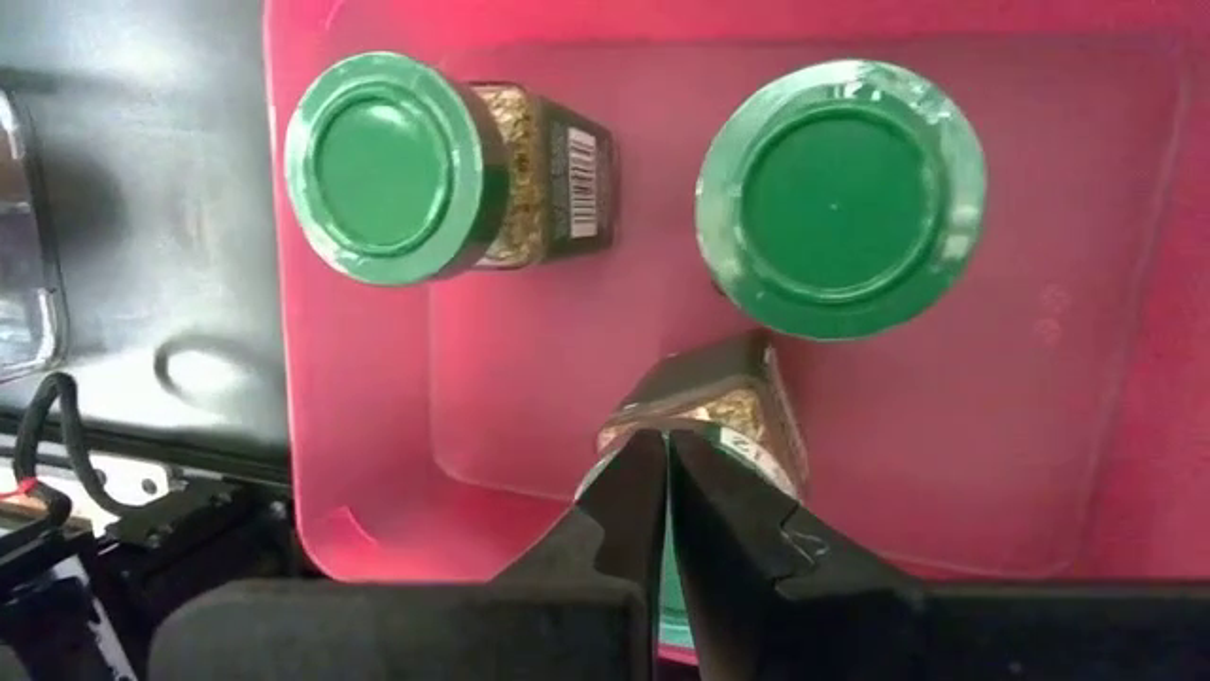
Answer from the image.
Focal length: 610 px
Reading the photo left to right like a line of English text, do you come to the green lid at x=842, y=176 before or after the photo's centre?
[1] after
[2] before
[1]
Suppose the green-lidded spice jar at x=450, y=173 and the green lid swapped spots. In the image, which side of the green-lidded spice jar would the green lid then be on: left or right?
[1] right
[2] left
[2]
